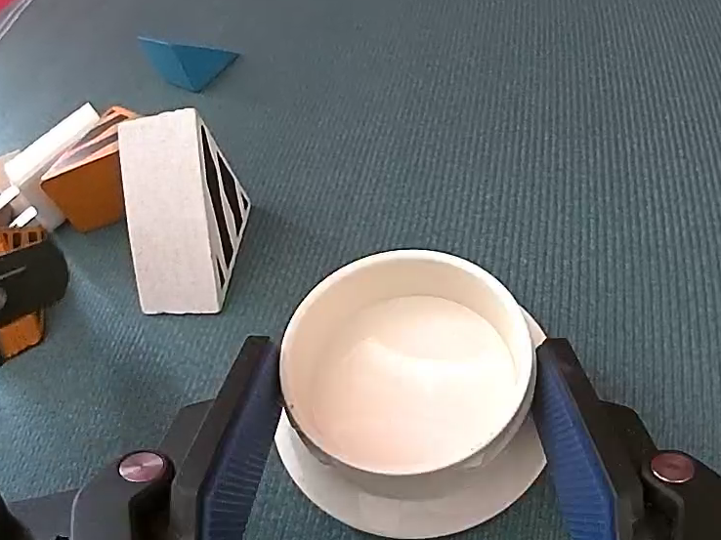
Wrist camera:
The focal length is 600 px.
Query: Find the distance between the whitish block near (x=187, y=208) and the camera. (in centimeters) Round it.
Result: Estimated at 16cm.
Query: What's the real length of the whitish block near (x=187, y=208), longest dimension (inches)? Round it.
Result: Best guess, 2in.
